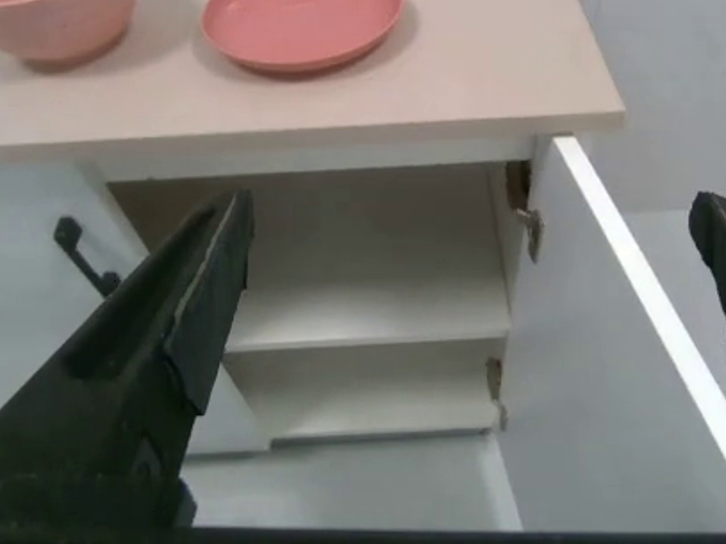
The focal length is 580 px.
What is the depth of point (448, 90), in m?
0.458
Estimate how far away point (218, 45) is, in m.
0.473
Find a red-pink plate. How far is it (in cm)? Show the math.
Location: (302, 15)
Edge pixels: (204, 16), (398, 16)
Size in pixels = 398 - 204 = 194 px
True size: about 16.8 cm
Depth = focal length * true size / size in pixels = 580 * 16.8 / 194 = 50.2 cm
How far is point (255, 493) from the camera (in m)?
0.979
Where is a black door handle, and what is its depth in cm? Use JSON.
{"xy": [68, 230], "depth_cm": 49.6}
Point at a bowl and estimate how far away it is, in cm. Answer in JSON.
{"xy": [36, 18], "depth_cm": 41.6}
